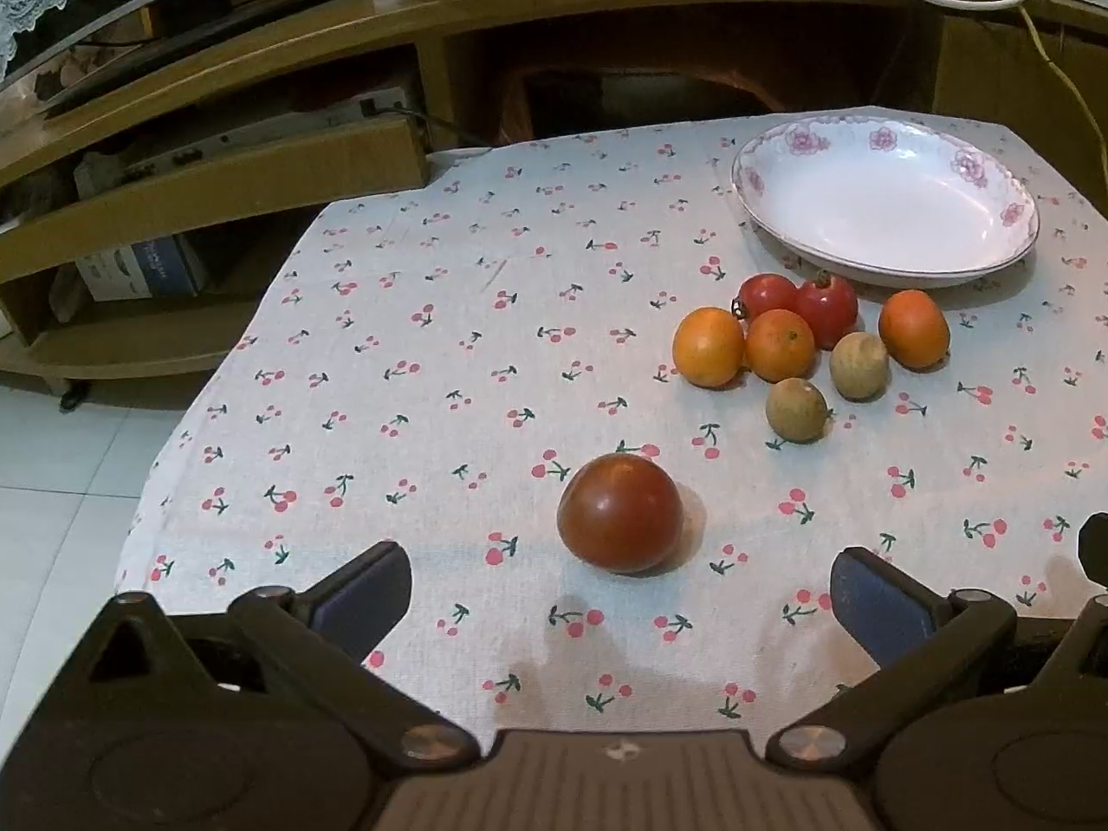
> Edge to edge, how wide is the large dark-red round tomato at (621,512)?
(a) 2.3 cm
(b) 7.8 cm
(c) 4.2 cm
(c) 4.2 cm
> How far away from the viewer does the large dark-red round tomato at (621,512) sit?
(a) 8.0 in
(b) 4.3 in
(a) 8.0 in
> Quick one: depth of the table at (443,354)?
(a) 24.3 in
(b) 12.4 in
(b) 12.4 in
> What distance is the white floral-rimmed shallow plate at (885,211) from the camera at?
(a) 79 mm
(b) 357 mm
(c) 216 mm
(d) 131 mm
(b) 357 mm
